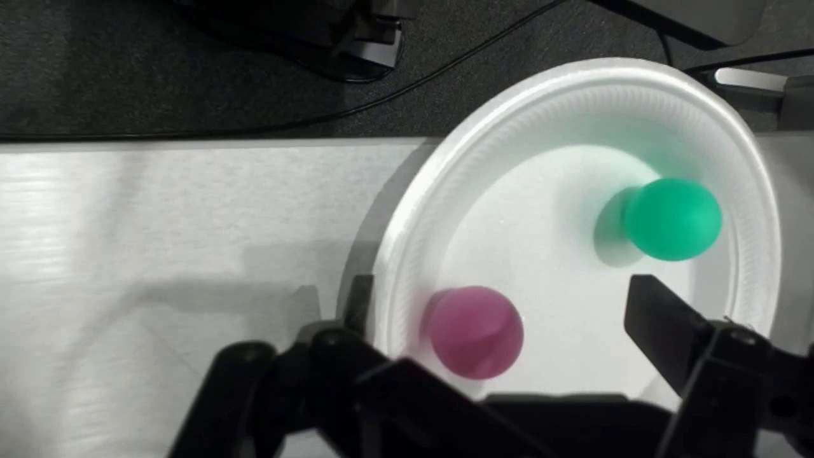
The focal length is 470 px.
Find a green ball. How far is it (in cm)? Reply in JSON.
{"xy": [674, 219], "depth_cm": 20.6}
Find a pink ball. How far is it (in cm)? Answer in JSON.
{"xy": [477, 333], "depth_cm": 18.9}
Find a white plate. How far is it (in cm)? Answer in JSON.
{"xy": [546, 254], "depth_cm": 23.0}
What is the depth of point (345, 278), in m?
0.205
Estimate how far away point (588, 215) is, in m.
0.232
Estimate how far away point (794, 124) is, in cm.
104.6
